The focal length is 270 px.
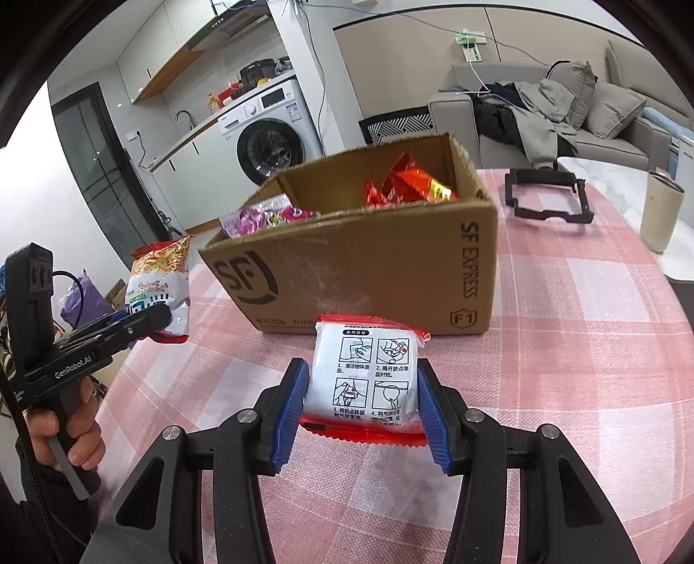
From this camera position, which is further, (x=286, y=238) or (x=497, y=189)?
(x=497, y=189)

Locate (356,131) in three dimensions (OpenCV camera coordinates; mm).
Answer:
(-17, -1150, 1559)

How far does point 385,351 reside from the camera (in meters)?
0.117

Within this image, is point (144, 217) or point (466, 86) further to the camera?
point (144, 217)

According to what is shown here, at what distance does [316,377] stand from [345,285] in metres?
0.073

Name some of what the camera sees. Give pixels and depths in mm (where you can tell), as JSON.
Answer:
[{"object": "beige tumbler", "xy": [662, 212]}, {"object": "cardboard box", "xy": [369, 277], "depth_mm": 163}]

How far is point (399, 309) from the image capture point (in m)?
0.178

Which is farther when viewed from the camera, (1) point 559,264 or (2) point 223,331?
(2) point 223,331

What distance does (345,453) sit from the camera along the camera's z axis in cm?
15.0

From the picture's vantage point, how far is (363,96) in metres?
1.528

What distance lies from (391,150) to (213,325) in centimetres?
28.4

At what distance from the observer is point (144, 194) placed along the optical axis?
6.093ft

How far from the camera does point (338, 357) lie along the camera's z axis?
0.389 feet

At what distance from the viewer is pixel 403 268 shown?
0.498 feet

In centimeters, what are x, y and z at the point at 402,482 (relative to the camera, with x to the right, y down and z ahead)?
(2.5, 10.6, 12.8)

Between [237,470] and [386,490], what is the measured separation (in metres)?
0.110

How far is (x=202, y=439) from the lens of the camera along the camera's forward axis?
0.222ft

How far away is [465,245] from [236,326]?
24.6 cm
